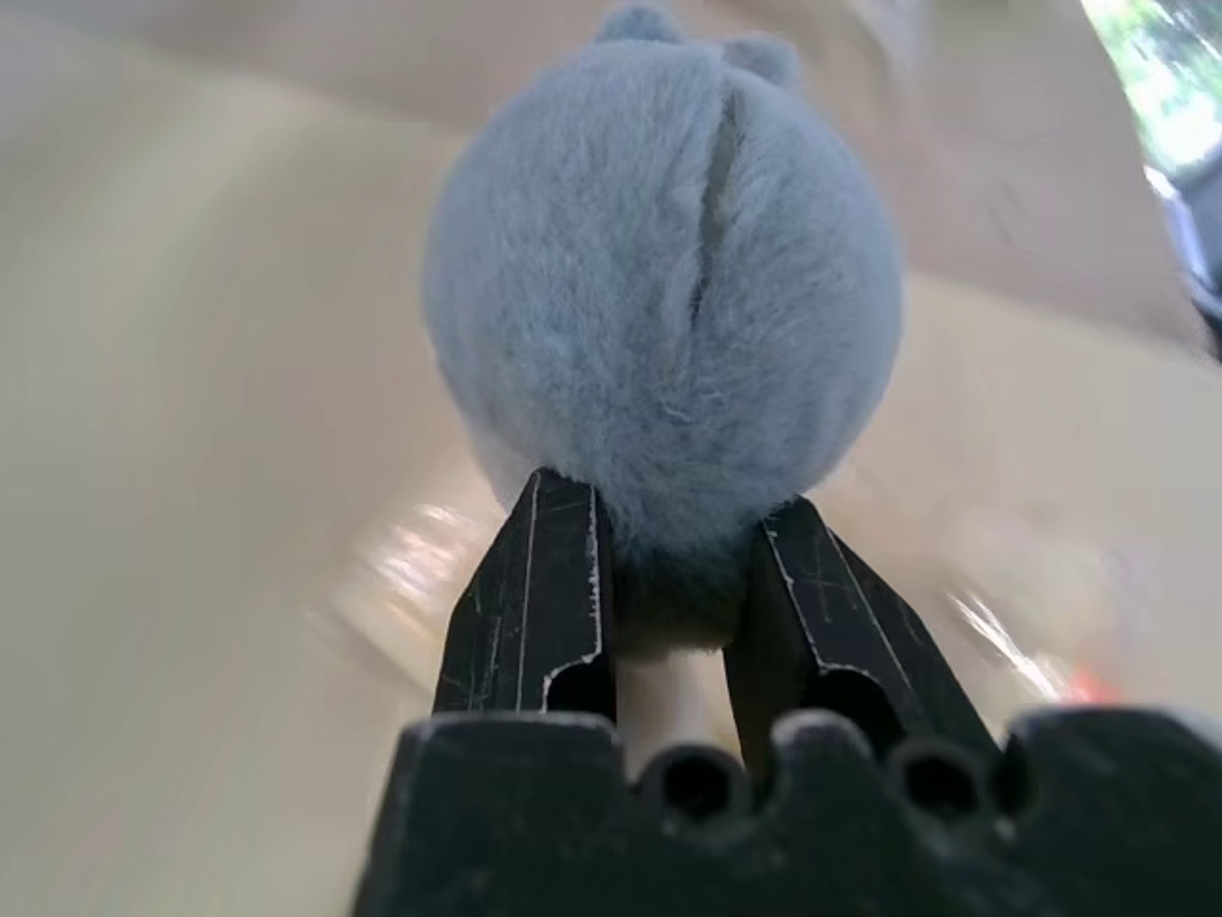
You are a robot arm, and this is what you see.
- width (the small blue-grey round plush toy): 5 cm
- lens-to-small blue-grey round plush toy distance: 8 cm
